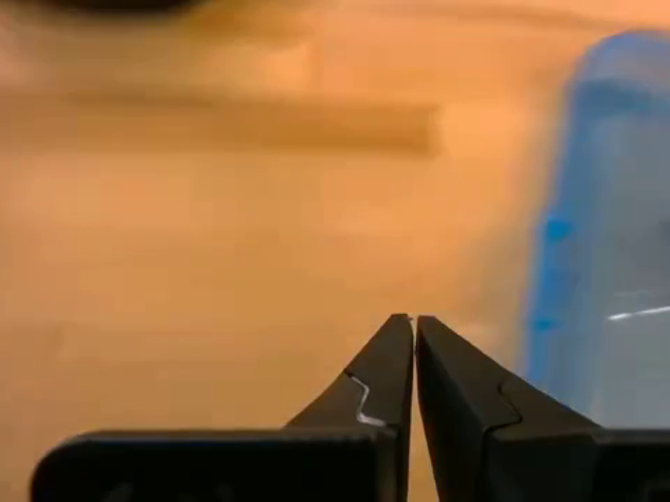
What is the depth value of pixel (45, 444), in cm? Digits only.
14.8
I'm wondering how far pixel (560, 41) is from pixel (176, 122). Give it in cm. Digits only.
17.7
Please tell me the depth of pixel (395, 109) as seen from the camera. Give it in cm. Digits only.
18.8
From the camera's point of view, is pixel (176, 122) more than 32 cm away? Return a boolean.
false
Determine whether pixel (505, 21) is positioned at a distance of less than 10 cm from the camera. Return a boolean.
false
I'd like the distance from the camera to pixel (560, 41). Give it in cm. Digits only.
20.7
